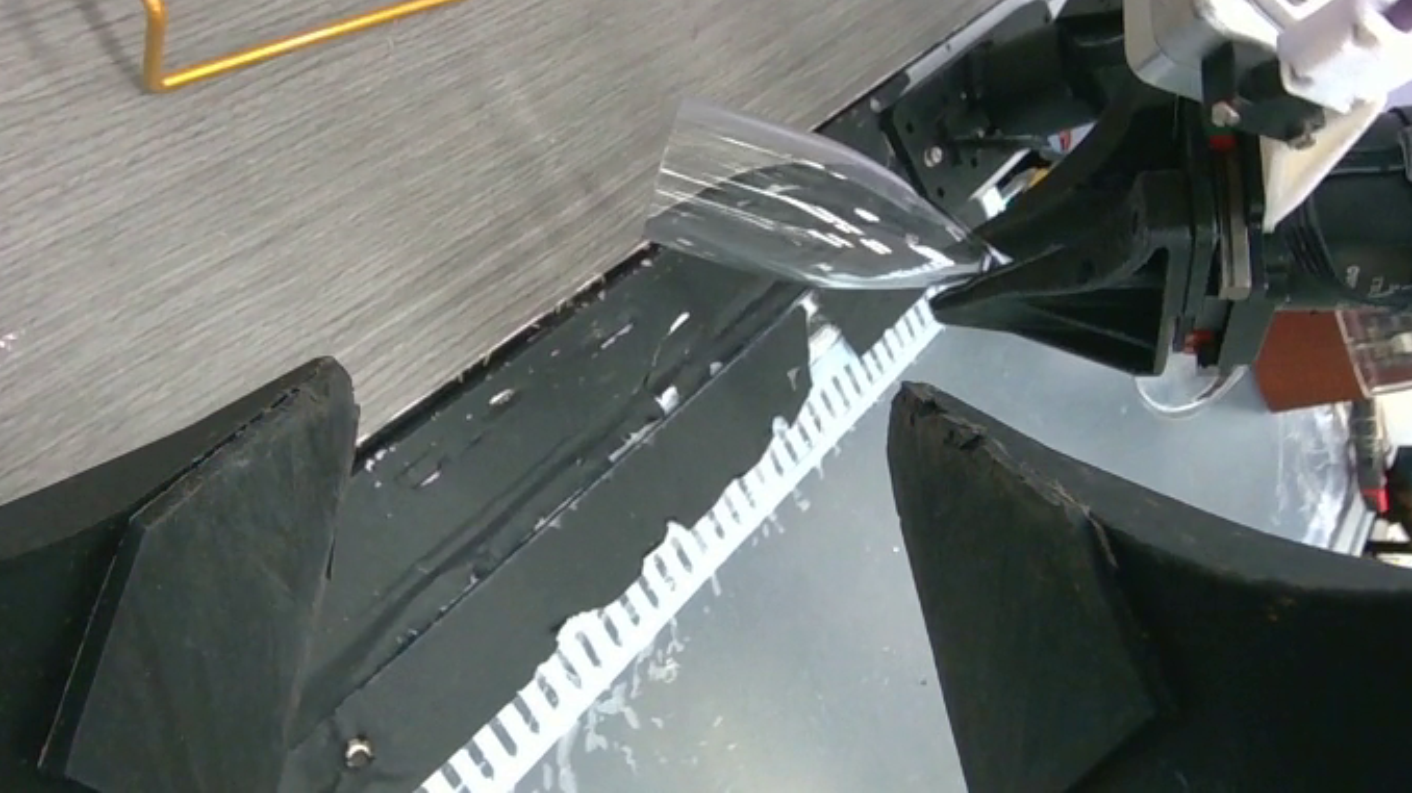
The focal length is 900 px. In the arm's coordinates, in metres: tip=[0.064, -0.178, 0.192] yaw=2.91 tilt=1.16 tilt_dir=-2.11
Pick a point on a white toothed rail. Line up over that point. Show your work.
White toothed rail: at (677, 575)
Where the gripper would land: (312, 438)
Offset right in the image ≈ 0.150 m
Offset up in the image ≈ -0.053 m
Image right, in the arm's axes = (cos(yaw), sin(yaw)) = (cos(2.91), sin(2.91)) = (-0.973, 0.230)
Image up, in the arm's axes = (-sin(yaw), cos(yaw)) = (-0.230, -0.973)
Move = offset right × image right + offset up × image up = 0.150 × (-0.973, 0.230) + (-0.053) × (-0.230, -0.973) = (-0.134, 0.086) m
Target = tip + move = (0.064, -0.178) + (-0.134, 0.086) = (-0.070, -0.092) m
Distance to move = √((-0.134)² + 0.086²) = 0.159 m
Already lined up (within 0.02 m)? 0.159 ≥ 0.02, so no
